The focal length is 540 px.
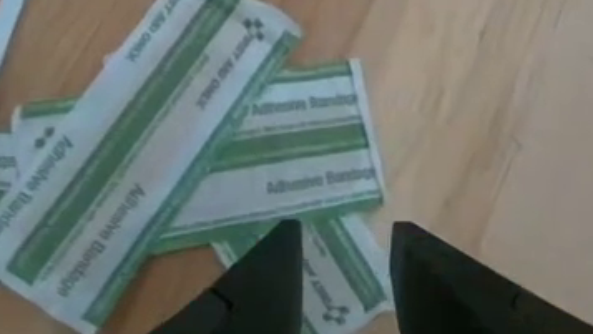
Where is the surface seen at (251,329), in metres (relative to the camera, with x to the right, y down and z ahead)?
(-0.005, 0.019, 0.064)

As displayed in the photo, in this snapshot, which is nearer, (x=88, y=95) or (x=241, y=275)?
(x=241, y=275)

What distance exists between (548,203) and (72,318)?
0.125 metres

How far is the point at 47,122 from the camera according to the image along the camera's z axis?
125 mm

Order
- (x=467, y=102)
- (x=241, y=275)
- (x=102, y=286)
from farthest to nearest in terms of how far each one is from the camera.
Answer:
(x=467, y=102) → (x=102, y=286) → (x=241, y=275)

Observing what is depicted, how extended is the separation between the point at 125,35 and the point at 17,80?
0.027m

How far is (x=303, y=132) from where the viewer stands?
0.137 meters

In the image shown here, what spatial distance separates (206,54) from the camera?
13.4 centimetres

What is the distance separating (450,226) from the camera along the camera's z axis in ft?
0.467

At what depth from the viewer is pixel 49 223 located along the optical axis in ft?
0.400

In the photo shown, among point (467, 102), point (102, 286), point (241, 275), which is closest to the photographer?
point (241, 275)

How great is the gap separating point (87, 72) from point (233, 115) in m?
0.037

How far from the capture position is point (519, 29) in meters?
0.155

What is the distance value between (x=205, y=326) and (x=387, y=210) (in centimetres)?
8.3

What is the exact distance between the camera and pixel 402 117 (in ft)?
0.472

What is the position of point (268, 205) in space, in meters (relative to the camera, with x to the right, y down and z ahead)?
(-0.007, 0.009, 0.133)

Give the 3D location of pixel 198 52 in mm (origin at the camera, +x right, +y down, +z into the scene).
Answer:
(-24, -29, 134)

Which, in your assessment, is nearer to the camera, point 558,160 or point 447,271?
point 447,271

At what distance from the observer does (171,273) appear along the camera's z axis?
0.415ft

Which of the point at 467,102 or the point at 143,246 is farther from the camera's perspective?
the point at 467,102

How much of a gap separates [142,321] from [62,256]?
0.023m

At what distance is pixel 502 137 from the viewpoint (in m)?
0.149
